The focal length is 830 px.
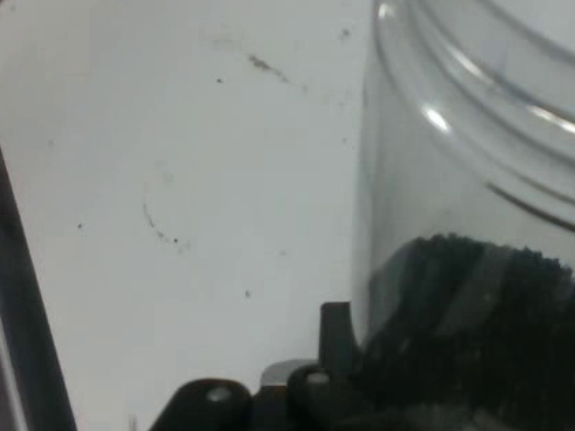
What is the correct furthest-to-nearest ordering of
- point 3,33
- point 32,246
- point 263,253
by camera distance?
1. point 3,33
2. point 32,246
3. point 263,253

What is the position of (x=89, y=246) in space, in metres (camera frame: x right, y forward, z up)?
(-0.128, 0.547, -0.020)

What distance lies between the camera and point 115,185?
54.8 centimetres

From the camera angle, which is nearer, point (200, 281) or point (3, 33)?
point (200, 281)

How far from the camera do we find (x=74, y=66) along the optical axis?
0.619 m

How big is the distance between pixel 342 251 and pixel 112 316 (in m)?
0.173

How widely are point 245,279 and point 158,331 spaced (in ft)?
0.227

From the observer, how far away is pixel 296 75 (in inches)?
18.42

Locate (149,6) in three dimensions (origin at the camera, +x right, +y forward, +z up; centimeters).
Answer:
(-9.5, 57.9, 14.6)

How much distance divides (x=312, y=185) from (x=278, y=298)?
6.2cm

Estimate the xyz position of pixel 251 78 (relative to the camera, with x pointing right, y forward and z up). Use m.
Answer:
(-0.022, 0.492, 0.082)

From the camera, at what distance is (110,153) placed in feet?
1.840

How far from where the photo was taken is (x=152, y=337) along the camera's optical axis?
1.594 ft

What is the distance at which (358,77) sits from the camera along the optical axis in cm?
43.8

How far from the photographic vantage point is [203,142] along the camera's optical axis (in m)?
0.503

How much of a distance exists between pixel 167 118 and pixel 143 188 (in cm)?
4.7

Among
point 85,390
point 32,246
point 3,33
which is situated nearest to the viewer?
point 85,390

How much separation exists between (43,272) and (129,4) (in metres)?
0.197

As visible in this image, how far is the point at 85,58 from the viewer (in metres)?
0.613

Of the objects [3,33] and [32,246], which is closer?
[32,246]

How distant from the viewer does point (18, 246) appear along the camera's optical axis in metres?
0.871

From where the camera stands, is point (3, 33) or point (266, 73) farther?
point (3, 33)

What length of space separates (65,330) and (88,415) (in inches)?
2.51
